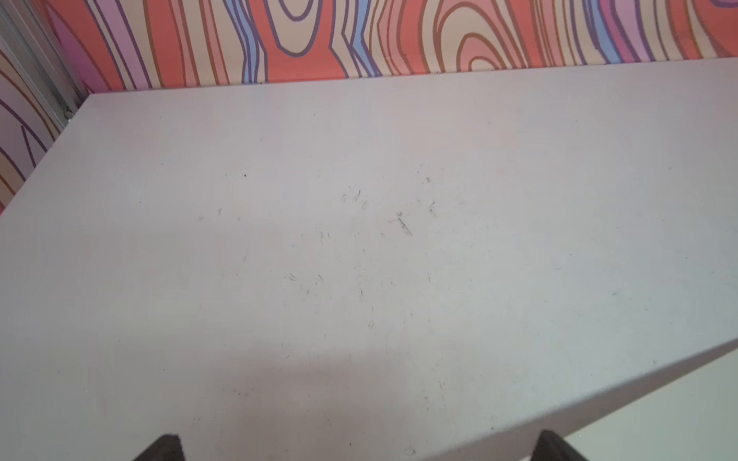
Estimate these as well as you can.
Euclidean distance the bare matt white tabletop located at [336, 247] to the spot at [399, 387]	9.7 centimetres
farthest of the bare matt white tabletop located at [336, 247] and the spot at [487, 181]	The spot at [487, 181]
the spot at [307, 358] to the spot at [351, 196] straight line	12.6 centimetres
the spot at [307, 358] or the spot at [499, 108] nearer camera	The spot at [307, 358]
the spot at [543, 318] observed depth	20.5 centimetres
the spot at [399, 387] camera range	17.7 centimetres
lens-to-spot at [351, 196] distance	27.2 centimetres
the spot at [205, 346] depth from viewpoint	18.9 centimetres
